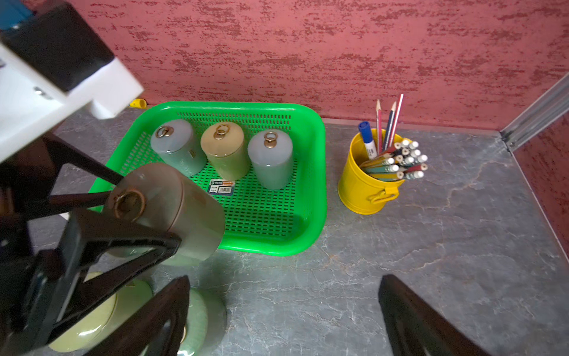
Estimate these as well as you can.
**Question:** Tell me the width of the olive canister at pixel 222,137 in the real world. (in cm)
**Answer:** The breadth of the olive canister at pixel 222,137 is about 7 centimetres.

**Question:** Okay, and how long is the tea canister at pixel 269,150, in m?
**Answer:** The object referred to as the tea canister at pixel 269,150 is roughly 0.11 metres long.

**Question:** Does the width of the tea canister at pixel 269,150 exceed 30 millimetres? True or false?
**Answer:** True

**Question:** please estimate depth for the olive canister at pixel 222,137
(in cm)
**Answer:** The depth of the olive canister at pixel 222,137 is 36 centimetres.

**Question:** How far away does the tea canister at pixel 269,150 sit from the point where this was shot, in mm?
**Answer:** In camera coordinates, the tea canister at pixel 269,150 has a depth of 341 millimetres.

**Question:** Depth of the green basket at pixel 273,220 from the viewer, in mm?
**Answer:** The range from the camera to the green basket at pixel 273,220 is 375 millimetres.

